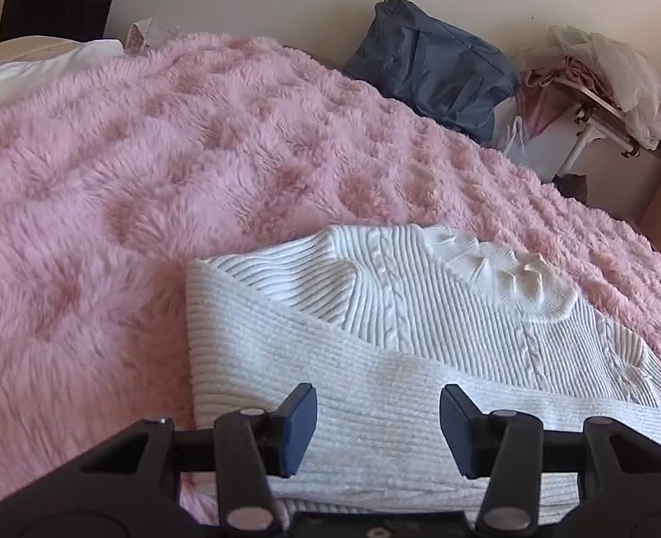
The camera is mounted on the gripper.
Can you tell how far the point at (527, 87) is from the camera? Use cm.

135.6 cm

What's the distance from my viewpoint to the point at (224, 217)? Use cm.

28.4 cm

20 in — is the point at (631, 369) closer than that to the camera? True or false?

true

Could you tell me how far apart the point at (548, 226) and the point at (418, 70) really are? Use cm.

87.2 cm

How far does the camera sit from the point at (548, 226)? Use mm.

556 mm

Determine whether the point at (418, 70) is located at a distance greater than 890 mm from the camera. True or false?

true

